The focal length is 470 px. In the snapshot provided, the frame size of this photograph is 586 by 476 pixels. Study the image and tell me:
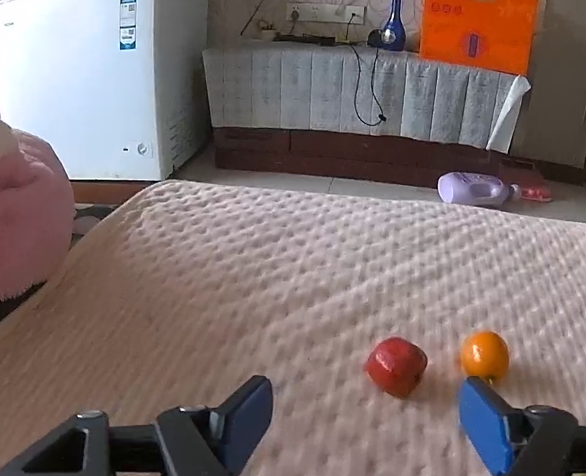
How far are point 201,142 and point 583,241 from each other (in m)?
1.880

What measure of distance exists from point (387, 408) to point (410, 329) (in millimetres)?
81

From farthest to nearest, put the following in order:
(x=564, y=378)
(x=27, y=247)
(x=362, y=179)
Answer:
(x=362, y=179) > (x=27, y=247) > (x=564, y=378)

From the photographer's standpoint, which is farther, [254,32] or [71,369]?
[254,32]

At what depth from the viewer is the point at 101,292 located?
1.176 feet

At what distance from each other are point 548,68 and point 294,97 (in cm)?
115.3

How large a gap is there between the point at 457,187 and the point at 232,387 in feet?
4.924

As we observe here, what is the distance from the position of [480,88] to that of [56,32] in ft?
5.337

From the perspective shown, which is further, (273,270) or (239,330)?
(273,270)

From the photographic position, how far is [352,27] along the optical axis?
6.376 ft

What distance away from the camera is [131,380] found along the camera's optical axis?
0.276 meters

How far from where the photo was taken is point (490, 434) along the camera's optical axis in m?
0.102

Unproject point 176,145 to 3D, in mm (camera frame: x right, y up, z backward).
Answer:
(-483, 378, -1847)

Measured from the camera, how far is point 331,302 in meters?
0.353

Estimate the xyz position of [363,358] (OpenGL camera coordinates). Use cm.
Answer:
(4.5, -7.9, -29.7)

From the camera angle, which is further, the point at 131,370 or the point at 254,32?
the point at 254,32

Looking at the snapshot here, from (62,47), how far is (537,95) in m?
2.028

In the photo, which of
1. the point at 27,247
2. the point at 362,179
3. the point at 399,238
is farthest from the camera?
the point at 362,179

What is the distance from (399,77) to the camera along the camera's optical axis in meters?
1.605

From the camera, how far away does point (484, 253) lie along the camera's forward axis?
0.421 m

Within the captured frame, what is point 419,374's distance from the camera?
0.260 meters

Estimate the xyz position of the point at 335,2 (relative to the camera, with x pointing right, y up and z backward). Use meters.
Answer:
(0.155, 1.066, -1.914)

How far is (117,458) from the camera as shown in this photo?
86 millimetres
